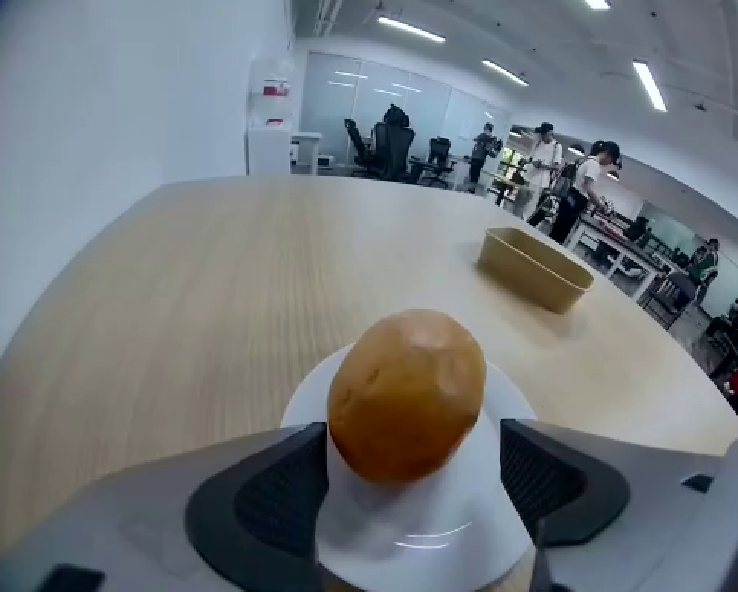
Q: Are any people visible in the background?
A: Yes, there are several.
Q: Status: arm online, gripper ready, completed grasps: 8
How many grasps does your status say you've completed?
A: My status says I've completed 8 grasps.
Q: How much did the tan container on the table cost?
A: I can't tell its price from here.
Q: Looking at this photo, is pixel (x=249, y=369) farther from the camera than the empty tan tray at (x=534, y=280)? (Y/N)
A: N
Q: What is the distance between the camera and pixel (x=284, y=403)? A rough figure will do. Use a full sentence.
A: The image puts pixel (x=284, y=403) at a depth of 12 cm.
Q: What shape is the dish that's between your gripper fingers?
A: It is round.
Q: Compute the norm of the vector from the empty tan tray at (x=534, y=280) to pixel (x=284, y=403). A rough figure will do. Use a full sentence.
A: The distance from the empty tan tray at (x=534, y=280) to pixel (x=284, y=403) is 28 cm.
